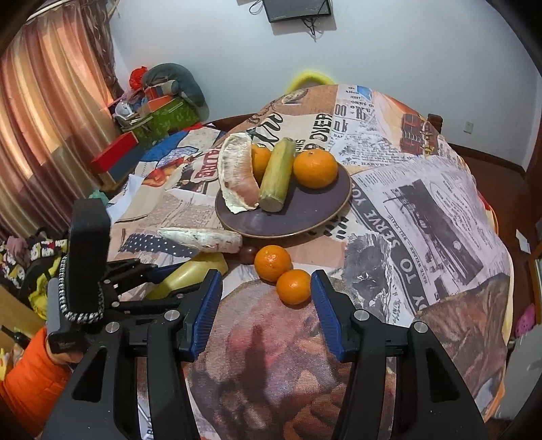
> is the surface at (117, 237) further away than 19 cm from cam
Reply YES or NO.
YES.
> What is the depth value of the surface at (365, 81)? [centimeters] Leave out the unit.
103.0
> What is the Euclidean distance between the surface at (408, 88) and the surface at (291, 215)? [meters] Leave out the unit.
1.453
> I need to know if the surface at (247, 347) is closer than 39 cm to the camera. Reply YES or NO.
YES.
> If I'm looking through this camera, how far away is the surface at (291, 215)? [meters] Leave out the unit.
0.268
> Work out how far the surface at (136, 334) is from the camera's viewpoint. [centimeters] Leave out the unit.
6.4
